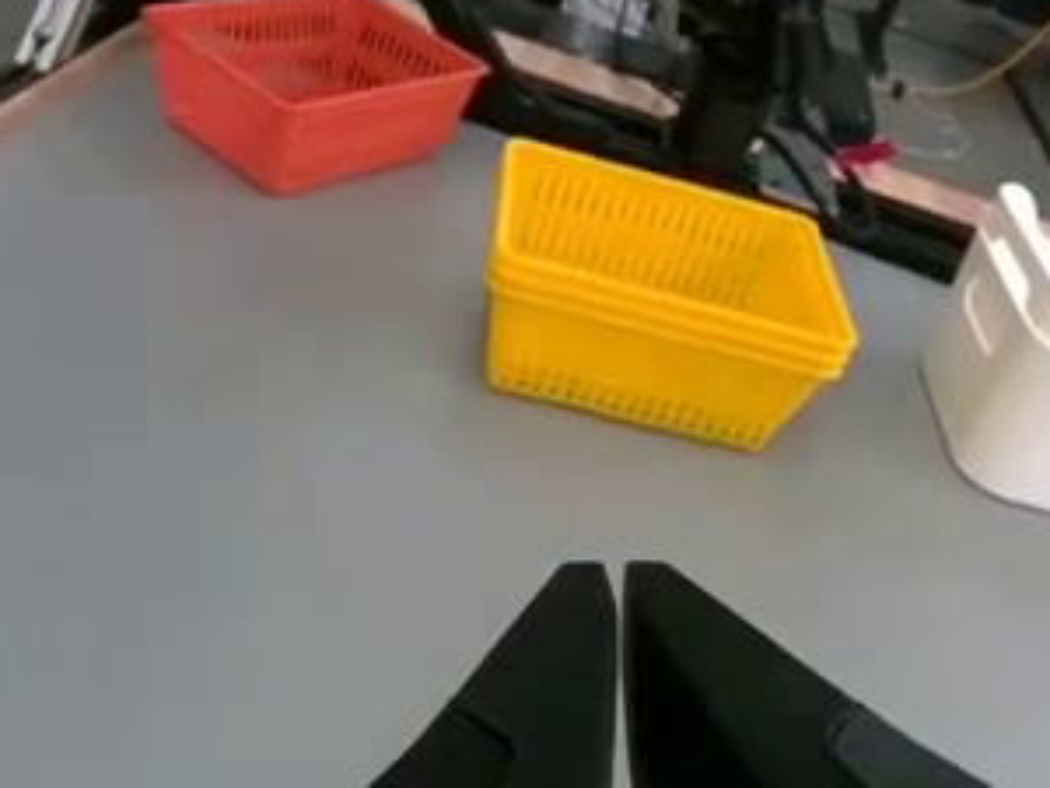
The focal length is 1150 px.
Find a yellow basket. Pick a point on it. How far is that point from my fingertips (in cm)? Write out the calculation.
Where the fingertips would meet: at (645, 625), depth ≈ 10.9 cm
Yellow basket: at (673, 327), depth ≈ 44.9 cm
Forward = object depth - fingertip depth = 44.9 - 10.9 = 34.0 cm
Right of the fingertips ≈ 4.4 cm
Down from the fingertips ≈ -5.9 cm
Distance = sqrt(forward^2 + right^2 + down^2) = sqrt(34.0^2 + 4.4^2 + (-5.9)^2) = 34.8 cm
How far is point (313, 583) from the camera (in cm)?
37.7
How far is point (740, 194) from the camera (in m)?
0.690
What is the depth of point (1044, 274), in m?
0.492
